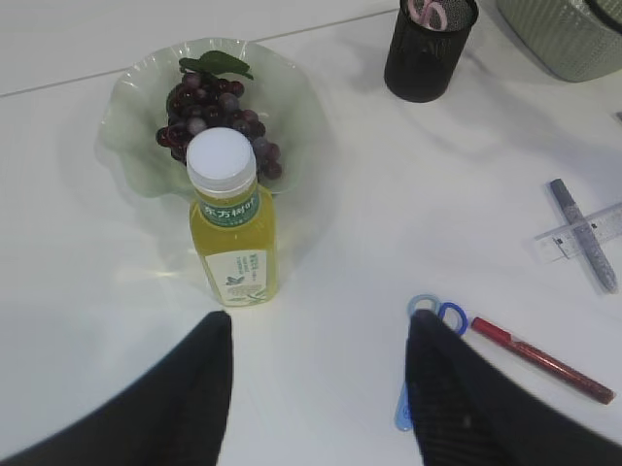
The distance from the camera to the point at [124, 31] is 0.611 meters.
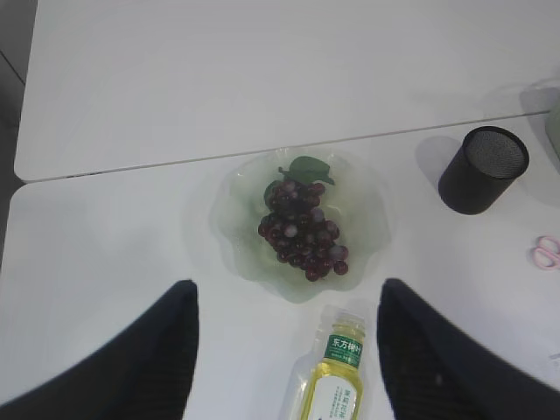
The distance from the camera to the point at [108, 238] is 0.602 meters.
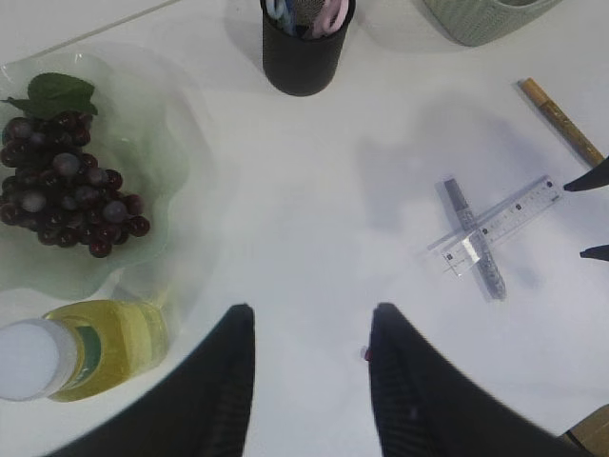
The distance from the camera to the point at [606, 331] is 0.472 meters.
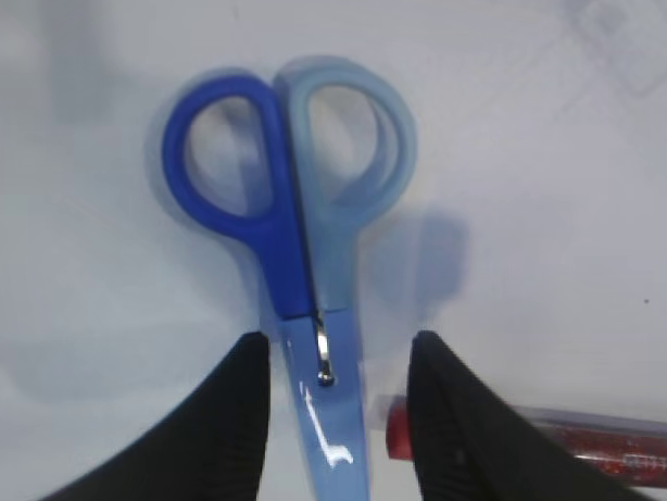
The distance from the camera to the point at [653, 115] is 0.123 meters.
